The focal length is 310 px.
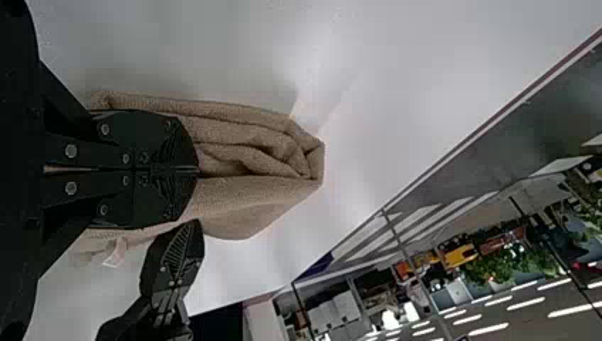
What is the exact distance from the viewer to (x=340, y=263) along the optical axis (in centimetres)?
583.2

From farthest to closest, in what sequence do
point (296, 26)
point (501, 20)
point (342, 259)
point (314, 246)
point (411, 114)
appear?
point (342, 259)
point (314, 246)
point (411, 114)
point (501, 20)
point (296, 26)

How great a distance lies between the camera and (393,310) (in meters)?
8.100

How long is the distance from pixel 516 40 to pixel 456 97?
74 millimetres

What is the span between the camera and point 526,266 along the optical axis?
857.7 centimetres

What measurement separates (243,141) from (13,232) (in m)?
0.164

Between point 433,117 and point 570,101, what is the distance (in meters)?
3.788

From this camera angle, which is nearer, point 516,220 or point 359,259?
point 359,259

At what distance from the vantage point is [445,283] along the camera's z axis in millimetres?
9142

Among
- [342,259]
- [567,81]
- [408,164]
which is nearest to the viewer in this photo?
[408,164]

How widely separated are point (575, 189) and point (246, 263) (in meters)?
8.841

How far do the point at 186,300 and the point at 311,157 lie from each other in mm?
561

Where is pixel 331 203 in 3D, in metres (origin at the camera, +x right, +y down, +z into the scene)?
(0.048, 0.055, 0.487)

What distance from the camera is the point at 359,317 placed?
8.212 metres

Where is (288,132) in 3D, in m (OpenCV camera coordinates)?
(-0.010, -0.031, 0.262)

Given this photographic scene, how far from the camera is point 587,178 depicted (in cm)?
669.1

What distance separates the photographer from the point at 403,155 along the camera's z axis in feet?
1.404

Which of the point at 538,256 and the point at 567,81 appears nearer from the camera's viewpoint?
the point at 567,81

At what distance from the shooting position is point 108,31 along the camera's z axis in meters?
0.153

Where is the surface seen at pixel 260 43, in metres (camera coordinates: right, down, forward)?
(-0.025, -0.079, 0.192)

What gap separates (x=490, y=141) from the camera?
323.8 cm

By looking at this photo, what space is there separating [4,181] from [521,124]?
389.5cm
